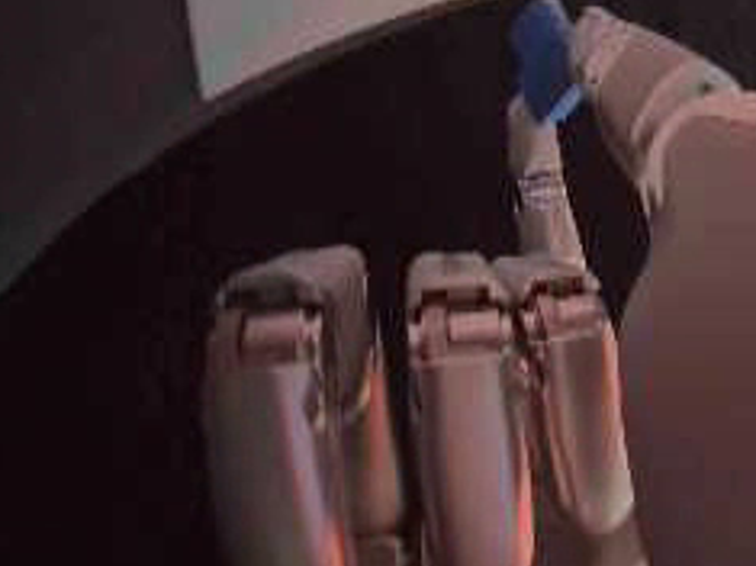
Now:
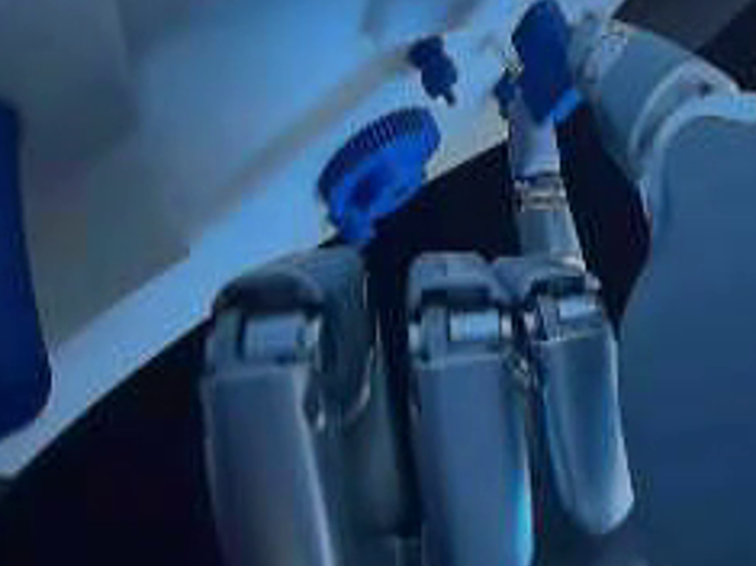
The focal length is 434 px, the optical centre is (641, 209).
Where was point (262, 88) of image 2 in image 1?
out of view
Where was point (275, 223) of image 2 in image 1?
out of view
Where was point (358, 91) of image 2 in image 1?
out of view
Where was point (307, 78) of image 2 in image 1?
out of view
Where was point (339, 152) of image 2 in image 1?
out of view
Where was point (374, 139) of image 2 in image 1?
out of view
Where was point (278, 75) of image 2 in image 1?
out of view
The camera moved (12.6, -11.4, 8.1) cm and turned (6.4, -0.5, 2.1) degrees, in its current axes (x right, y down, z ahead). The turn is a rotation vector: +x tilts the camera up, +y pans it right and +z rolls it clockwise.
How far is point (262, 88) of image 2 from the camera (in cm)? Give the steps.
In image 1: out of view, so can't triangulate
Estimated depth: about 9.2 cm
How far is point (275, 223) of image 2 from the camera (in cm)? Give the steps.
In image 1: out of view, so can't triangulate
Estimated depth: about 15.7 cm
